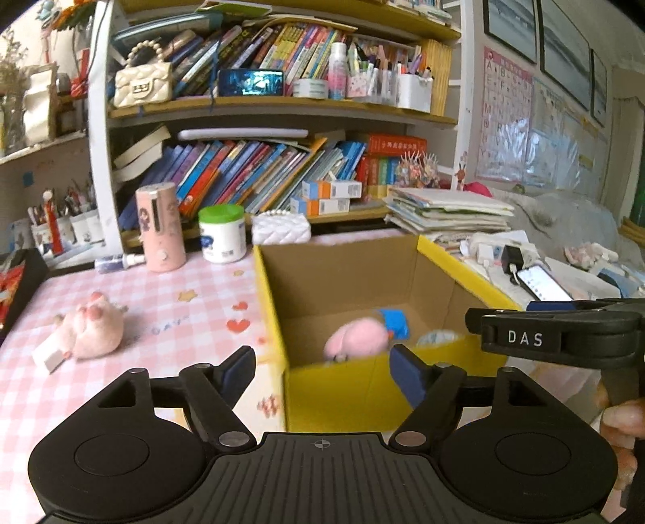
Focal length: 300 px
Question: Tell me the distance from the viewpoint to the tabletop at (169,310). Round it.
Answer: That's 43 centimeters.

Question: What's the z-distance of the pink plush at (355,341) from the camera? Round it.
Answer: About 29 centimeters.

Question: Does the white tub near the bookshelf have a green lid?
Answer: Yes, it does.

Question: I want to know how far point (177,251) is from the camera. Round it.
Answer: About 54 centimeters from the camera.

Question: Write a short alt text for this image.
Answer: A black robotic gripper faces an open yellow box on a cluttered desk beneath full bookshelves.

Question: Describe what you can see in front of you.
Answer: A cluttered desk with a pink-and-white checked covering holds an open yellow box, a pink plush toy and various containers. Behind it, shelves are packed with books, pens and small items, and framed pictures hang on the wall to the right. Your black gripper is in the foreground.

